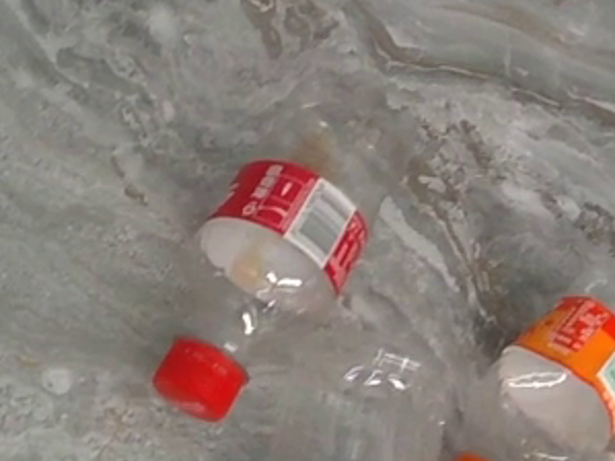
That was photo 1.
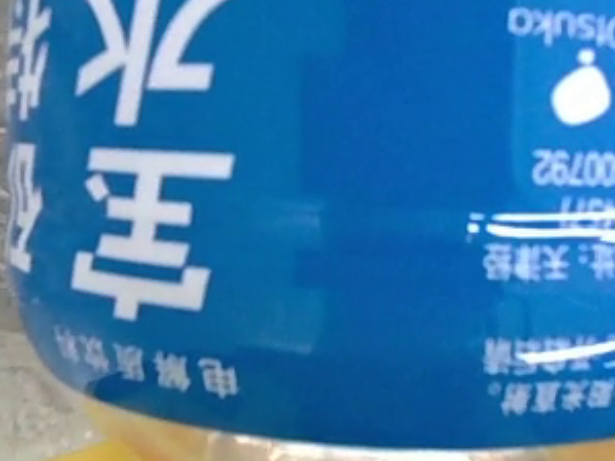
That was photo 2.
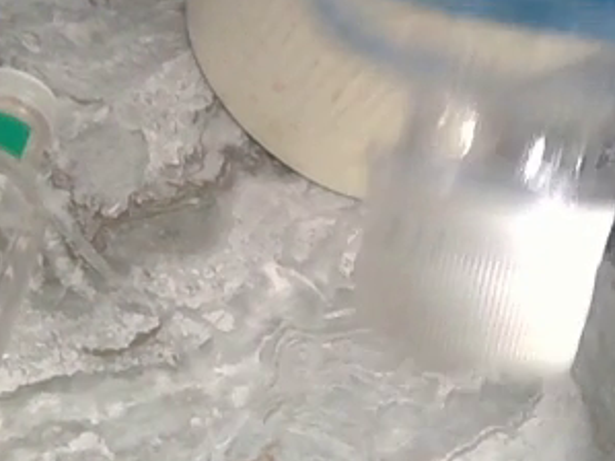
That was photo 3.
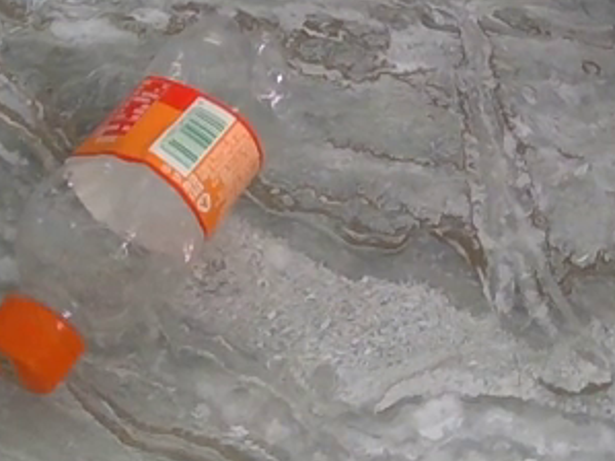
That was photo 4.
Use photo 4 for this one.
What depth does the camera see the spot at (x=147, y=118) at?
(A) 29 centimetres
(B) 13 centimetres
A
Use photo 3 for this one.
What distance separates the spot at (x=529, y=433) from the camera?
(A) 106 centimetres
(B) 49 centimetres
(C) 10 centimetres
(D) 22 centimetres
B
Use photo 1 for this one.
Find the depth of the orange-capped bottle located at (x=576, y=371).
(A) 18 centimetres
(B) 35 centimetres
B
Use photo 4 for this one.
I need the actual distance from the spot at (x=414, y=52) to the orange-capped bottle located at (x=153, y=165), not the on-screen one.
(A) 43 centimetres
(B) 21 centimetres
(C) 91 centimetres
B
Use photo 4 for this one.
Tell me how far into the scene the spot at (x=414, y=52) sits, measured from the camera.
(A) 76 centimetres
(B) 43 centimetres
B
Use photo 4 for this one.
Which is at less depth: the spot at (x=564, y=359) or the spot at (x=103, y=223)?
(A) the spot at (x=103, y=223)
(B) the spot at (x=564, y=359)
A
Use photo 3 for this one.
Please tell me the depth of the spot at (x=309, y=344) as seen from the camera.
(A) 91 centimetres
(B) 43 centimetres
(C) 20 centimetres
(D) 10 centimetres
B
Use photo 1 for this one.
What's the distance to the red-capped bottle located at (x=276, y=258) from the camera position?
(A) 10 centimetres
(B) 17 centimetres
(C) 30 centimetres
C
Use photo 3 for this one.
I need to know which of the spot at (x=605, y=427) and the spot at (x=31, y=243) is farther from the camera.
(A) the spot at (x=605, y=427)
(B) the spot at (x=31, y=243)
A
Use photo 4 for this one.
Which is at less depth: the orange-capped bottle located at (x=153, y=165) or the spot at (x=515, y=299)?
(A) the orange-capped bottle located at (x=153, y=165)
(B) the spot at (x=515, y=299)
A
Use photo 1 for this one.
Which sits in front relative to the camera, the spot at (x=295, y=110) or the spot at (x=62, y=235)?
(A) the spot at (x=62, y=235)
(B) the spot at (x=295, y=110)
A
